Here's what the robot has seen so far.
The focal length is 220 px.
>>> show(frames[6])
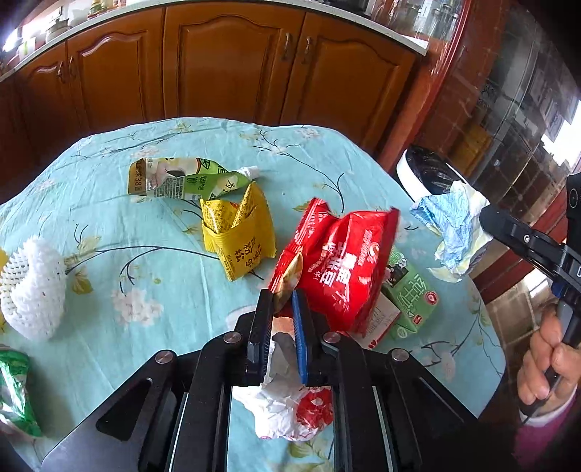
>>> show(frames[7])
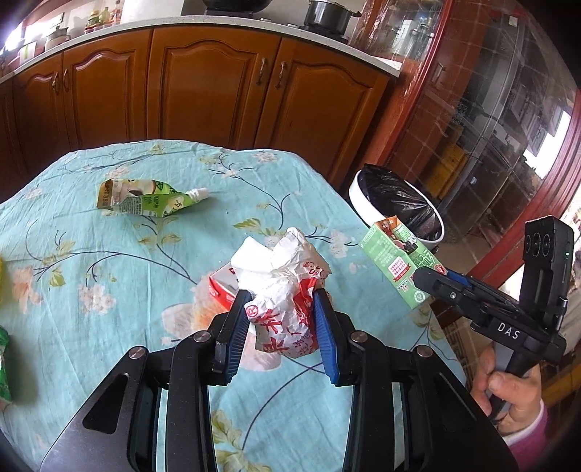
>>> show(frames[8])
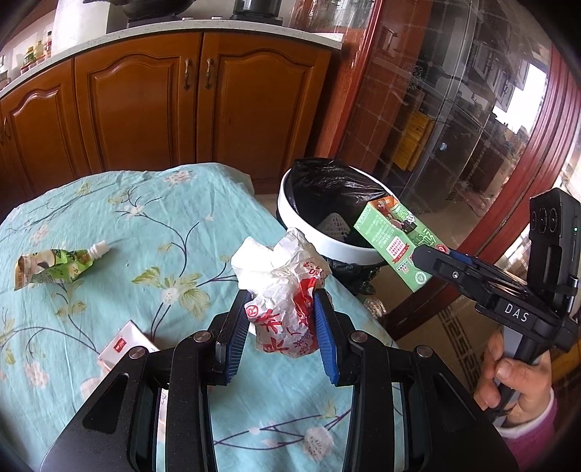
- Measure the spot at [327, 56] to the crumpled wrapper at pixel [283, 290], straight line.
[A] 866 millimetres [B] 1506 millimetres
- A
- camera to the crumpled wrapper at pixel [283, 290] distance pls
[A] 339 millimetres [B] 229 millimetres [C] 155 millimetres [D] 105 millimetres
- D
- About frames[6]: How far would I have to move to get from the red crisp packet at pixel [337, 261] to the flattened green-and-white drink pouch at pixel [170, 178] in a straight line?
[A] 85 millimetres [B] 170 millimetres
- B
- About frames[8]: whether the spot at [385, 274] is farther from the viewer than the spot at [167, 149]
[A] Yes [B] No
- A
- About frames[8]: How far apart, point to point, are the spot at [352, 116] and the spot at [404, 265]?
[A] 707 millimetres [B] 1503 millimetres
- A
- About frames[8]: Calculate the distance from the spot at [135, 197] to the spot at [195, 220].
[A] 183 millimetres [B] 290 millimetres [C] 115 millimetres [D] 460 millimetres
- C
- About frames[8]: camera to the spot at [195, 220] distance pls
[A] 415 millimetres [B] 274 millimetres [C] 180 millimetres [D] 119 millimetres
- B
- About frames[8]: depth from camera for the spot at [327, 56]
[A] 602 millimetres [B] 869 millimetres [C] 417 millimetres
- A
